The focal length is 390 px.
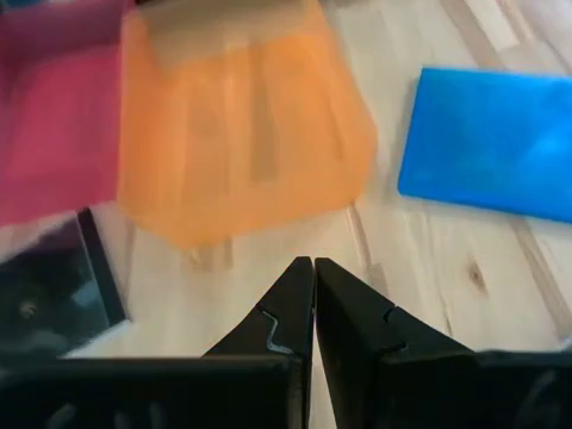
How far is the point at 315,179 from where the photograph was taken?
0.864ft

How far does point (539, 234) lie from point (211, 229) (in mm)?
239

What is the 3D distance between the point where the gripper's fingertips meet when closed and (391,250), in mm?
191

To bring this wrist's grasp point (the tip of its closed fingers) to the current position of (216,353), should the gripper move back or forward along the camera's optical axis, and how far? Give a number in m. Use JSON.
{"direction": "back", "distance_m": 0.051}

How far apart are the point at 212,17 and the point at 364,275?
0.338 meters

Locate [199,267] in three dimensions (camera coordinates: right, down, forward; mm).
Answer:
(-69, 42, 307)

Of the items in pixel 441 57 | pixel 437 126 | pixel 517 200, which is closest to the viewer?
pixel 517 200

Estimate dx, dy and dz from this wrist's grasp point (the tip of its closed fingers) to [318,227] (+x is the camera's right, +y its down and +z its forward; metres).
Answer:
(0.016, -0.008, 0.198)

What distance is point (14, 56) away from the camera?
46.5 cm

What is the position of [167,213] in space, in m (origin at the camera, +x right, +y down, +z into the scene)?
(-0.080, 0.000, 0.260)

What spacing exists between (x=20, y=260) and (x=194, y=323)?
0.178 meters

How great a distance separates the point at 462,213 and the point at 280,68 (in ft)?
0.776

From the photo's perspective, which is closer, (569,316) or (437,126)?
(569,316)

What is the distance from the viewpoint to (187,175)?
0.355 meters

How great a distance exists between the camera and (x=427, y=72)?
1.166 ft

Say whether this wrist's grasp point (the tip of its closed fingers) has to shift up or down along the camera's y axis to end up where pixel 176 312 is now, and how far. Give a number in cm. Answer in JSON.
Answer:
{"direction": "down", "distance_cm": 5.6}

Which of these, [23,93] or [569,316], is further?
[23,93]

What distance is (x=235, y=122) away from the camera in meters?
0.379

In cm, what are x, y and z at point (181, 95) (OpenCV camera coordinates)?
(-11.1, -12.7, 41.1)

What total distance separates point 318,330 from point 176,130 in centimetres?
33.5

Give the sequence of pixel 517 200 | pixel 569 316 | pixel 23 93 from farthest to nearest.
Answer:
pixel 23 93
pixel 517 200
pixel 569 316

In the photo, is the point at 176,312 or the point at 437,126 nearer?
the point at 176,312

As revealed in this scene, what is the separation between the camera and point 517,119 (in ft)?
1.035

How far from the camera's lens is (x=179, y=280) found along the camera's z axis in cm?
30.4

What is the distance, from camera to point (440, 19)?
15.92 inches

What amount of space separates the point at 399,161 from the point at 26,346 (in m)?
0.331

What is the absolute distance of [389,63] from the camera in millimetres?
384
